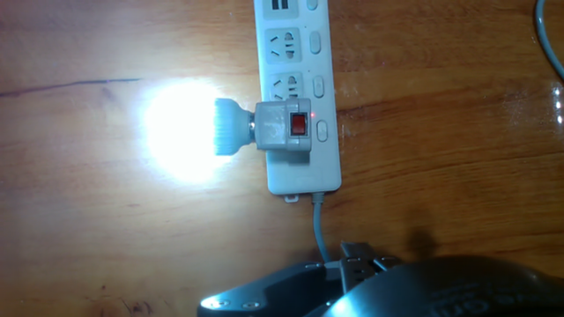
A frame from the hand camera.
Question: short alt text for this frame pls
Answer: Lit bulb plugged into a power strip

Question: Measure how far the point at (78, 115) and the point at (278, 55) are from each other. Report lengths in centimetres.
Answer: About 21.4 centimetres

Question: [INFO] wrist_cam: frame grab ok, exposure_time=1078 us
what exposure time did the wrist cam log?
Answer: The wrist cam logged an exposure time of 1078 us.

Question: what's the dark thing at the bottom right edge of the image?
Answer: It's a shiny black piece of hardware, probably part of the gripper.

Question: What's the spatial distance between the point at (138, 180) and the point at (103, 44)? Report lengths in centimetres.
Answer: About 14.4 centimetres

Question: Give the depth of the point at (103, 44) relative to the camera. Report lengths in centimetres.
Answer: About 41.1 centimetres

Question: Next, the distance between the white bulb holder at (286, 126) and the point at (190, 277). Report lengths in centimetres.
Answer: About 19.5 centimetres

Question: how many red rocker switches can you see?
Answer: There is one red rocker switch.

